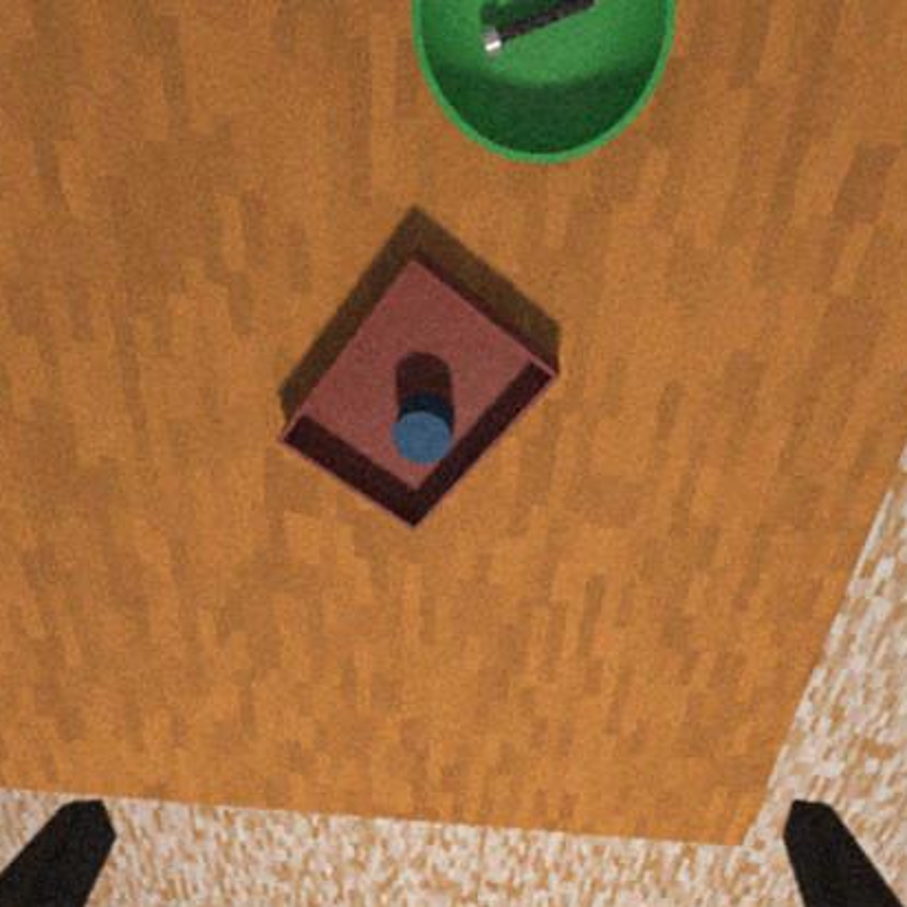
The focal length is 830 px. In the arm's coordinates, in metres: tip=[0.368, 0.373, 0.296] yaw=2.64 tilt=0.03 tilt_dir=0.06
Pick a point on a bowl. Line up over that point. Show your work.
Bowl: at (542, 71)
Going straight down, the gripper lands at: (504, 265)
Offset right in the image ≈ 0.014 m
Offset up in the image ≈ 0.070 m
Image right, in the arm's axes = (cos(yaw), sin(yaw)) = (cos(2.64), sin(2.64)) = (-0.877, 0.481)
Image up, in the arm's axes = (-sin(yaw), cos(yaw)) = (-0.481, -0.877)
Move = offset right × image right + offset up × image up = 0.014 × (-0.877, 0.481) + 0.070 × (-0.481, -0.877) = (-0.046, -0.055) m
New position = tip + move = (0.368, 0.373) + (-0.046, -0.055) = (0.322, 0.318) m
Length of the move = √((-0.046)² + (-0.055)²) = 0.072 m
Already lined up (within 0.02 m)? 0.072 ≥ 0.02, so no
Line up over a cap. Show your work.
Cap: at (423, 428)
Going straight down, the gripper lands at: (504, 265)
Offset right in the image ≈ -0.034 m
Offset up in the image ≈ -0.062 m
Image right, in the arm's axes = (cos(yaw), sin(yaw)) = (cos(2.64), sin(2.64)) = (-0.877, 0.481)
Image up, in the arm's axes = (-sin(yaw), cos(yaw)) = (-0.481, -0.877)
Move = offset right × image right + offset up × image up = -0.034 × (-0.877, 0.481) + (-0.062) × (-0.481, -0.877) = (0.060, 0.038) m
New position = tip + move = (0.368, 0.373) + (0.060, 0.038) = (0.428, 0.411) m
Length of the move = √(0.060² + 0.038²) = 0.071 m
Already lined up (within 0.02 m)? 0.071 ≥ 0.02, so no
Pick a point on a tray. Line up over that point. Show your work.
Tray: at (410, 359)
Going straight down, the gripper lands at: (504, 265)
Offset right in the image ≈ -0.041 m
Offset up in the image ≈ -0.040 m
Image right, in the arm's axes = (cos(yaw), sin(yaw)) = (cos(2.64), sin(2.64)) = (-0.877, 0.481)
Image up, in the arm's axes = (-sin(yaw), cos(yaw)) = (-0.481, -0.877)
Move = offset right × image right + offset up × image up = -0.041 × (-0.877, 0.481) + (-0.040) × (-0.481, -0.877) = (0.055, 0.015) m
New position = tip + move = (0.368, 0.373) + (0.055, 0.015) = (0.423, 0.388) m
Length of the move = √(0.055² + 0.015²) = 0.057 m
Already lined up (within 0.02 m)? 0.057 ≥ 0.02, so no
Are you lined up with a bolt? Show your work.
Bolt: at (531, 23)
Going straight down, the gripper lands at: (504, 265)
Offset right in the image ≈ 0.010 m
Offset up in the image ≈ 0.085 m
Image right, in the arm's axes = (cos(yaw), sin(yaw)) = (cos(2.64), sin(2.64)) = (-0.877, 0.481)
Image up, in the arm's axes = (-sin(yaw), cos(yaw)) = (-0.481, -0.877)
Move = offset right × image right + offset up × image up = 0.010 × (-0.877, 0.481) + 0.085 × (-0.481, -0.877) = (-0.050, -0.070) m
New position = tip + move = (0.368, 0.373) + (-0.050, -0.070) = (0.318, 0.303) m
Length of the move = √((-0.050)² + (-0.070)²) = 0.086 m
Lined up (within 0.02 m)? 0.086 ≥ 0.02, so no
